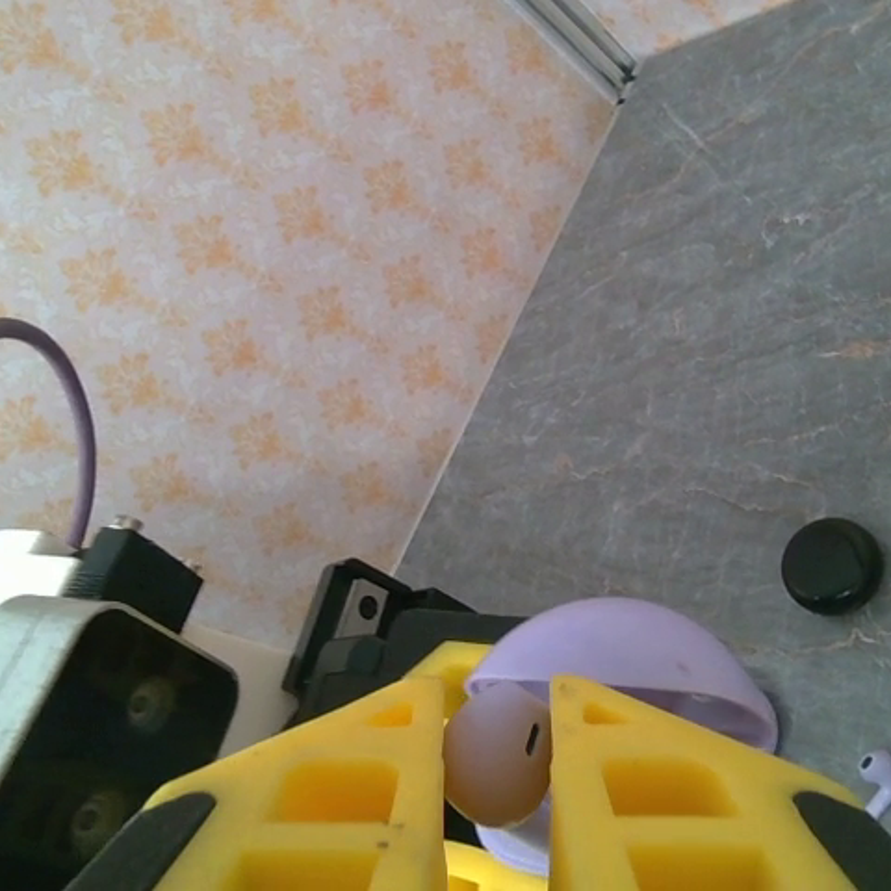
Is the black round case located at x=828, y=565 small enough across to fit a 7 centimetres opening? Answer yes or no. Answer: yes
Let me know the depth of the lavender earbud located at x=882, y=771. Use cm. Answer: The depth of the lavender earbud located at x=882, y=771 is 31.0 centimetres.
